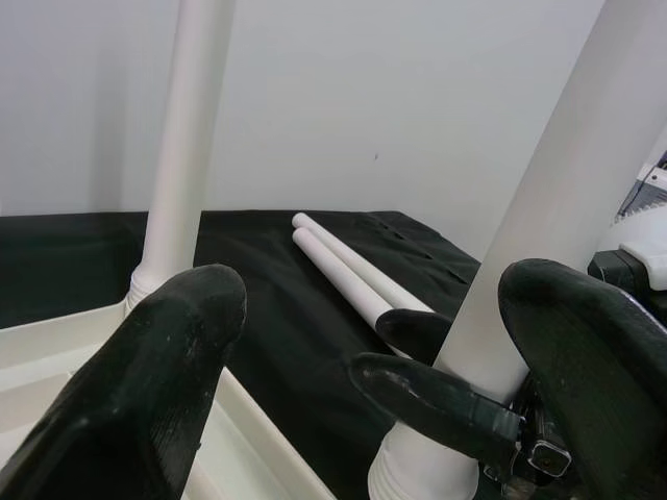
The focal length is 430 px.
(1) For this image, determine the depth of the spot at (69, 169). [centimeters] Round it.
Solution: 45 centimeters.
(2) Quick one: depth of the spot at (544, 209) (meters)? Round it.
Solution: 0.16 meters.
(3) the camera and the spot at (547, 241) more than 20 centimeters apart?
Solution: No.
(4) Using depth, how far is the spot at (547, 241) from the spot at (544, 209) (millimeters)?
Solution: 12 millimeters.
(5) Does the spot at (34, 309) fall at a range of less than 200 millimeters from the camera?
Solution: No.
